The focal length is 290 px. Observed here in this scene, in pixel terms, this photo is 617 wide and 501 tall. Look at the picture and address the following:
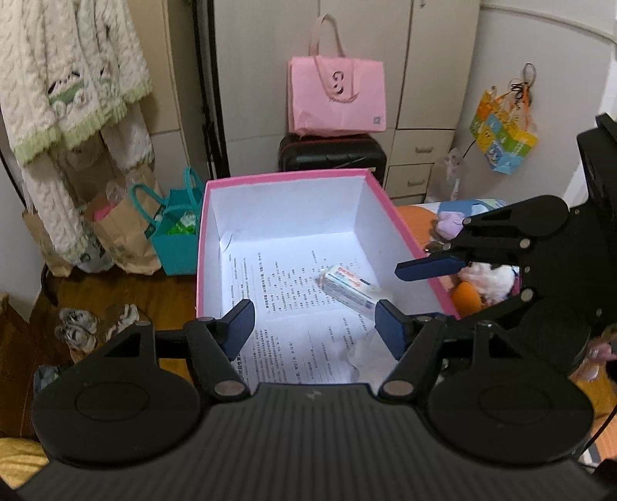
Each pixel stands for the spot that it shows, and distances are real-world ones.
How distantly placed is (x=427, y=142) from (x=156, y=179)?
1.23 meters

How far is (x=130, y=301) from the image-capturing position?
3.423 ft

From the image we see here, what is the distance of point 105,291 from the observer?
106.0 centimetres

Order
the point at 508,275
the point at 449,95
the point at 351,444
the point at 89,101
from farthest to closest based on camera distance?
the point at 449,95 > the point at 89,101 > the point at 508,275 > the point at 351,444

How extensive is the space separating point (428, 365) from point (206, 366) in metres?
0.06

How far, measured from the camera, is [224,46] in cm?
74.2

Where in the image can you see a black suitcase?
[332, 156]

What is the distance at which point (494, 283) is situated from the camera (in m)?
0.31

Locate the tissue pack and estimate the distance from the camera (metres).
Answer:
(349, 289), 0.308 metres

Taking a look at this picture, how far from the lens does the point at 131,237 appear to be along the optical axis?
853 millimetres

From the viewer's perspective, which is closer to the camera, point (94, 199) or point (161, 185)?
point (94, 199)

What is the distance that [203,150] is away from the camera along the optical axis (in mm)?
1193

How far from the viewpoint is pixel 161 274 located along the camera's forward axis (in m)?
1.16

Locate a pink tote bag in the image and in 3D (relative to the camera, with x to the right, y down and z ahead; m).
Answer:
[339, 98], at (0.091, -0.449, 0.852)

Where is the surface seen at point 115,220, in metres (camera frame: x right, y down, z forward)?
(-0.648, -0.057, 0.789)

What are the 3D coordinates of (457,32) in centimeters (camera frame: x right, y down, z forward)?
(59.3, -83.8, 83.5)

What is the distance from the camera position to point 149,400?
0.157 feet

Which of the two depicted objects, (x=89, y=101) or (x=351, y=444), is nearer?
(x=351, y=444)

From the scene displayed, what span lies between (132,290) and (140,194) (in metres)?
0.48

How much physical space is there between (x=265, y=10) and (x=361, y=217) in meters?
0.78
